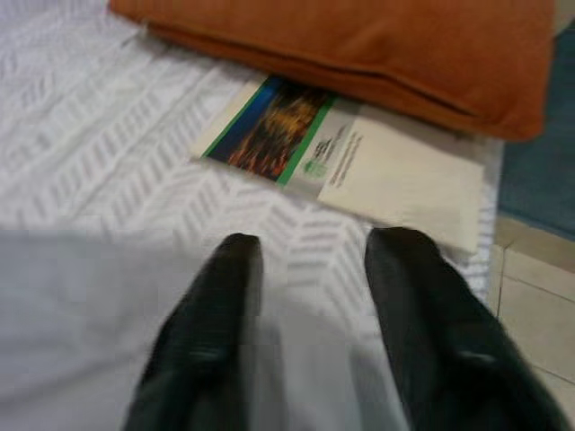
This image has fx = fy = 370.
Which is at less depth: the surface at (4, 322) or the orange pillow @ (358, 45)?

the surface at (4, 322)

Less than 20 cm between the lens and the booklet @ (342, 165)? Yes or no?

no

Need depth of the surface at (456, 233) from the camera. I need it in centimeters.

32.3 cm

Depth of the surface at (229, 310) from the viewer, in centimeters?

6.6 cm

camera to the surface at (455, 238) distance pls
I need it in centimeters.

32.1 cm

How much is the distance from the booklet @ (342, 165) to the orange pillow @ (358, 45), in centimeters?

12.0 cm

